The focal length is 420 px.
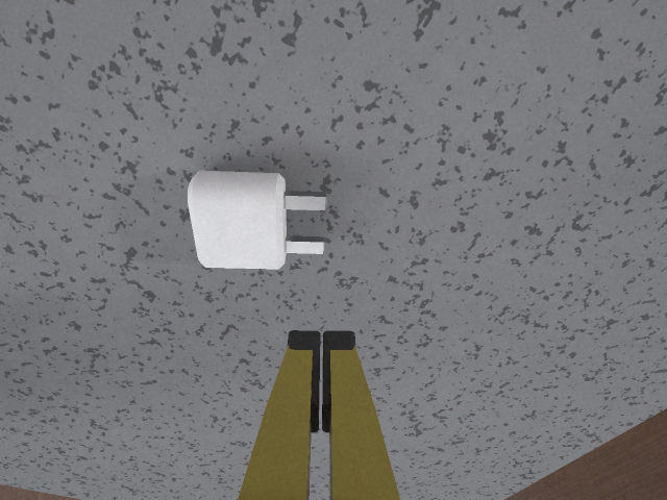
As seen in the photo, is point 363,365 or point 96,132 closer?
point 96,132

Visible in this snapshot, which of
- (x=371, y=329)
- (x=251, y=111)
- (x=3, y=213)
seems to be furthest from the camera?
(x=371, y=329)

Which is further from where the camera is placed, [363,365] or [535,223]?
[363,365]

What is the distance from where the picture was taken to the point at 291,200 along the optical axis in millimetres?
166

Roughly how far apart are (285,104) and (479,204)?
9.2cm

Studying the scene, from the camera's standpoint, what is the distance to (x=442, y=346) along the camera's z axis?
240mm

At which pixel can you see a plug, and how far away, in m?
(248,219), 0.161 m

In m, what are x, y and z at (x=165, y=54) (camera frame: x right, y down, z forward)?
(-0.058, -0.067, 0.145)

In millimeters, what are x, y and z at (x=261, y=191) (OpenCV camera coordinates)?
(-27, -22, 157)

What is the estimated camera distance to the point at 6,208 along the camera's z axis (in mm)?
180

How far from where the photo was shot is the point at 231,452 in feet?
1.008

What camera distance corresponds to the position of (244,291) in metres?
0.212

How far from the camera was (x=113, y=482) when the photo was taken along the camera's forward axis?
0.332 m

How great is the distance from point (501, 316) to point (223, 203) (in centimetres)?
15.7

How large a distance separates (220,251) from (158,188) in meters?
0.038

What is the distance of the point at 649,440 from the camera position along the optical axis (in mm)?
1818

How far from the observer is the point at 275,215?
0.160 meters

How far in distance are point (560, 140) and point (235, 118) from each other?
12.6 centimetres
